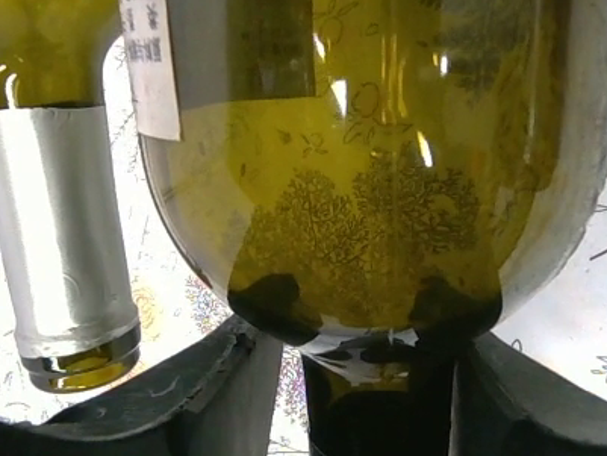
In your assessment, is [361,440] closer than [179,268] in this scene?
Yes

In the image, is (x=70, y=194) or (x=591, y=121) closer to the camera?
(x=591, y=121)

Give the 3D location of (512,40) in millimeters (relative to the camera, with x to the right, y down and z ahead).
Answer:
(26, -23, 71)

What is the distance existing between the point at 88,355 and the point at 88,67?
2.65 inches

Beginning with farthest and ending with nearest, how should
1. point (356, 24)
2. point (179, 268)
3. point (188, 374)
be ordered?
1. point (179, 268)
2. point (188, 374)
3. point (356, 24)

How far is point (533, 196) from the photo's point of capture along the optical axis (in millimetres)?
78

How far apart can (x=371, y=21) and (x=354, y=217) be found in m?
0.024

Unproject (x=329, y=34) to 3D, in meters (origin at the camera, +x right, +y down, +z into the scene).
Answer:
(0.003, -0.023, 0.070)

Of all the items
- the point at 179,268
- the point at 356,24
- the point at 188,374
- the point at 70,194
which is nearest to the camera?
the point at 356,24

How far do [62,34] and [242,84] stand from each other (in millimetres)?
72

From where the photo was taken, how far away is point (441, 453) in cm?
10.9

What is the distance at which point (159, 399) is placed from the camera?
81 millimetres

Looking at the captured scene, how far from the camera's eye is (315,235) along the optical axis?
0.260ft

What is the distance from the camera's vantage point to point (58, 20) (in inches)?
4.99

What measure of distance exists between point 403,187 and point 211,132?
0.026m

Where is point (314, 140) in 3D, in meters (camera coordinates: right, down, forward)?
(0.001, -0.011, 0.075)

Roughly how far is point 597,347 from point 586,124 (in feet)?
0.319

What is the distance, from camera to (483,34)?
7.0 centimetres

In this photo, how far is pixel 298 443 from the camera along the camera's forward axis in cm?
22.8

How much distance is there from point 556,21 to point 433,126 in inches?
0.83

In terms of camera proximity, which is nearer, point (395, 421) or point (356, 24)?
point (356, 24)

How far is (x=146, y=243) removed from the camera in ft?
0.818

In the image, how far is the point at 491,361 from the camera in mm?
94
